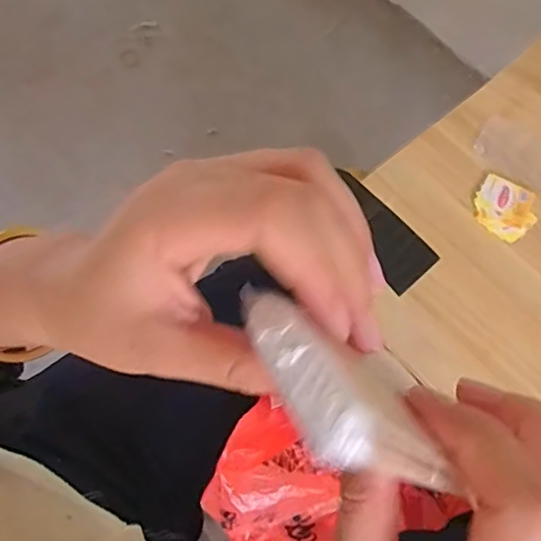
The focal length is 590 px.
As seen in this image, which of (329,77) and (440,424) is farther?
(329,77)

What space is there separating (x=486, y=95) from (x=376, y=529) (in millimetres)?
605

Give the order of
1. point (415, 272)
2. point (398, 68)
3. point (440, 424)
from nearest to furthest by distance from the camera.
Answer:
point (440, 424), point (415, 272), point (398, 68)

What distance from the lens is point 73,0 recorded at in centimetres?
136.5

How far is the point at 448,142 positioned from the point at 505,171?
6.9 cm

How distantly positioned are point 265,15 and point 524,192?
3.058ft

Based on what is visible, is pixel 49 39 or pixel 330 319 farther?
pixel 49 39

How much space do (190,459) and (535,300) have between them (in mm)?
377

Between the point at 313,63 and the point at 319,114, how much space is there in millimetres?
118

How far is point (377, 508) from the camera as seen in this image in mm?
196

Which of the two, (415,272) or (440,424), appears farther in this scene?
(415,272)

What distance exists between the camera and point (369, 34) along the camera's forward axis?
130.2cm

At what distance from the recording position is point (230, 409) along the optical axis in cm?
62.7

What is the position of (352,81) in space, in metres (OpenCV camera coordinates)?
(0.185, -0.430, 1.328)

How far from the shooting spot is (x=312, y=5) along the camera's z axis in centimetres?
133.5

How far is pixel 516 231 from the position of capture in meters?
0.624

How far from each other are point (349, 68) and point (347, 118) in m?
0.111

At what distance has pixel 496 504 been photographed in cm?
16.5

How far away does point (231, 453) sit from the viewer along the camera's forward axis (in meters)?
0.780

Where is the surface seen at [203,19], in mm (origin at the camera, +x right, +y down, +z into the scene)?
(-160, -602, 1384)

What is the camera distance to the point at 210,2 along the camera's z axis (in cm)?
137.5

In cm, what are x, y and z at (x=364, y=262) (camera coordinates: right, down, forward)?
(3.1, -0.3, 19.6)

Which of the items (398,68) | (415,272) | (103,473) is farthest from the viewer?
(398,68)
